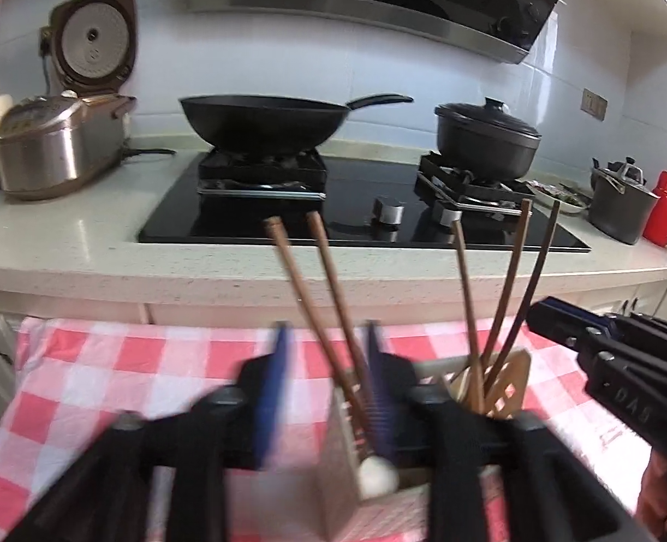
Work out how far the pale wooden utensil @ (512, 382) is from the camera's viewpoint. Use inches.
The camera is 8.7 inches from the pale wooden utensil @ (512, 382).
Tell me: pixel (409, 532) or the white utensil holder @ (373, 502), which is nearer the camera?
The white utensil holder @ (373, 502) is nearer.
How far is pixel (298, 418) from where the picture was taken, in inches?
12.5 inches from the camera.
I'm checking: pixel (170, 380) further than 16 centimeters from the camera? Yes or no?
Yes
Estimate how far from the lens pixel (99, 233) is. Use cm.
I'd say 38.5 centimeters.
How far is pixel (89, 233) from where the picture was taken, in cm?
Roughly 38.0 centimeters.
